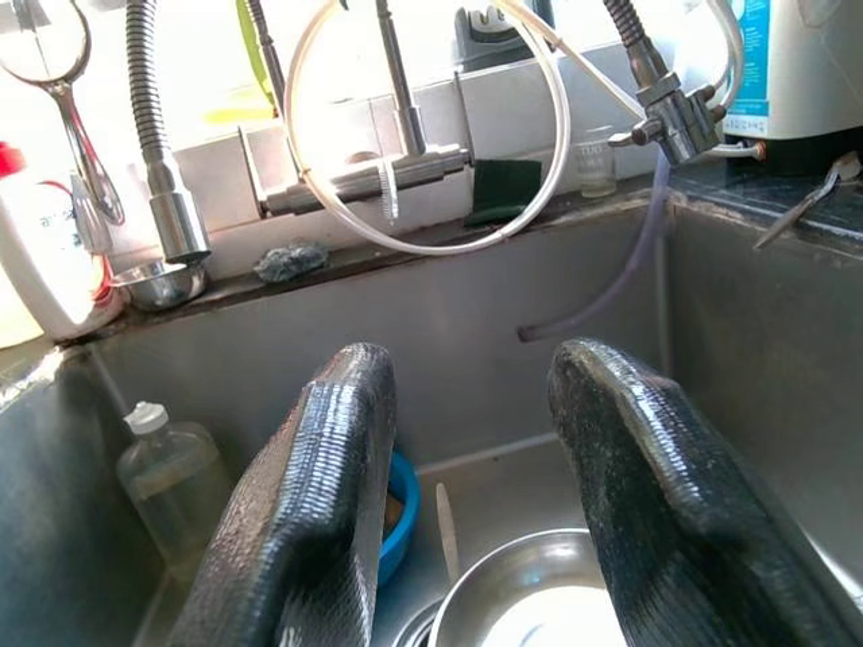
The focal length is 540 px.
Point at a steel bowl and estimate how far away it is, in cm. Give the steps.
Location: (157, 286)
Edges: (126, 294), (206, 274)
Apparent size = √((206 − 126)² + (294 − 274)²) = 82 px
Real size ≈ 6.9 cm
Depth = focal length × real size / apparent size = 540 × 6.9 / 82 = 45.4 cm
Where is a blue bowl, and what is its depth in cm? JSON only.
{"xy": [402, 479], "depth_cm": 47.9}
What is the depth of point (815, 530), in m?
0.368
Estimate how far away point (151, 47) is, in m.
0.276
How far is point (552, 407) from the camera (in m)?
0.106
